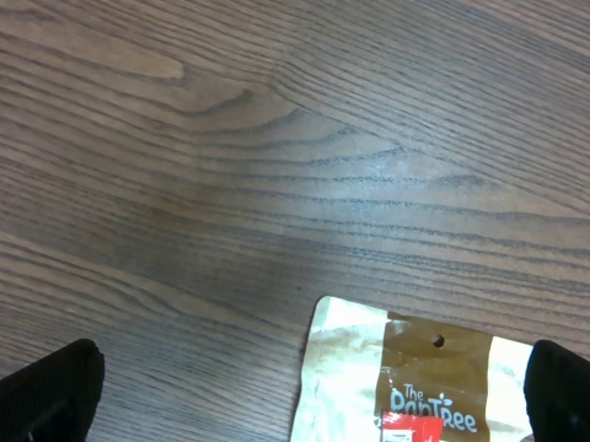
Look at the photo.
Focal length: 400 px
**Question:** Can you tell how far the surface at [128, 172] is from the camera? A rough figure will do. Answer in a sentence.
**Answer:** The distance between the lens and the surface at [128, 172] is 234mm.

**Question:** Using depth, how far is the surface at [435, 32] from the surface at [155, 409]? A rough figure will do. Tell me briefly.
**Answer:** The surface at [435, 32] and the surface at [155, 409] are 284mm apart.

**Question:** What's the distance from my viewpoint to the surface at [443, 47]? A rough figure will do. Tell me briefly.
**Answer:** The scene depth at the surface at [443, 47] is 237mm.

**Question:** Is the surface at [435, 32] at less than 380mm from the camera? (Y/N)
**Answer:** Y

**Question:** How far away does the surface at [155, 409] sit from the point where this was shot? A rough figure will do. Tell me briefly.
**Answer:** The camera is separated from the surface at [155, 409] by 243mm.

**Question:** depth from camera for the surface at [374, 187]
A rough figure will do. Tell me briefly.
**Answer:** The surface at [374, 187] is at a depth of 240mm.

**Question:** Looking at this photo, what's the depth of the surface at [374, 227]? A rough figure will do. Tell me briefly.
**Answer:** The surface at [374, 227] lies at roughly 242mm from the camera.

